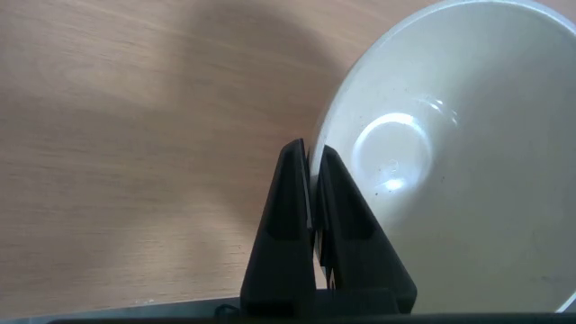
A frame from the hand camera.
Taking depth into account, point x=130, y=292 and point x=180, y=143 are 7.0 cm apart.
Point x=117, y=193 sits 12.8 cm from the camera.
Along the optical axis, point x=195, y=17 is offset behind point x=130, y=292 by 5.3 cm.
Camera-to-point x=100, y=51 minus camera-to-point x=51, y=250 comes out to 3.0 cm.
